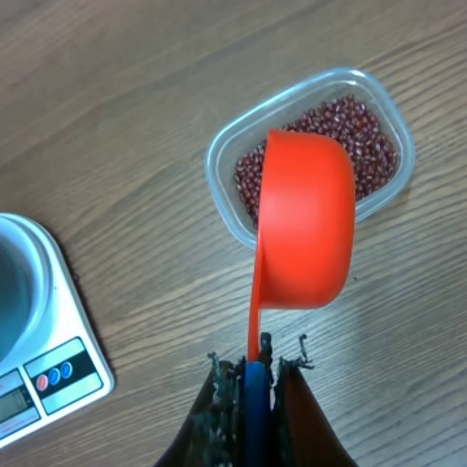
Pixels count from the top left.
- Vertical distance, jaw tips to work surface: 29.9cm
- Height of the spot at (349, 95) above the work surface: 4.9cm
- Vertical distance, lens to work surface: 39.6cm
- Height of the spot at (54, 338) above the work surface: 2.3cm
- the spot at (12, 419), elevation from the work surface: 1.6cm
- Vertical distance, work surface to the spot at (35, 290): 4.0cm
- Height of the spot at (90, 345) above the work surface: 2.0cm
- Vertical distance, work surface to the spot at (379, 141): 5.1cm
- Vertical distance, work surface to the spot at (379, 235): 0.0cm
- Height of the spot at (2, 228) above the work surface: 4.1cm
